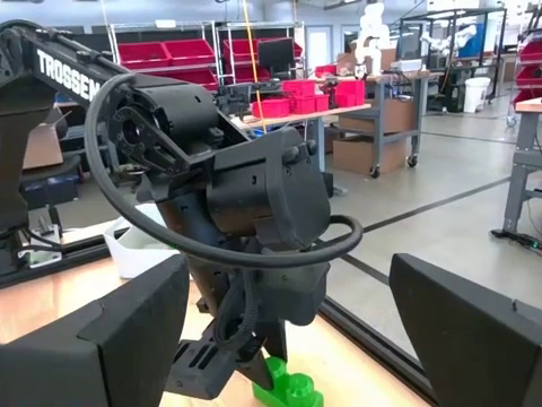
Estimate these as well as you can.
range point (527, 227) to point (439, 300) (meters) ... 2.87
range point (374, 92) to point (339, 279) (meters) ... 2.10
range point (531, 285) to point (463, 17) (meters) ... 4.59
depth reading for point (339, 279) (meters) ... 2.02
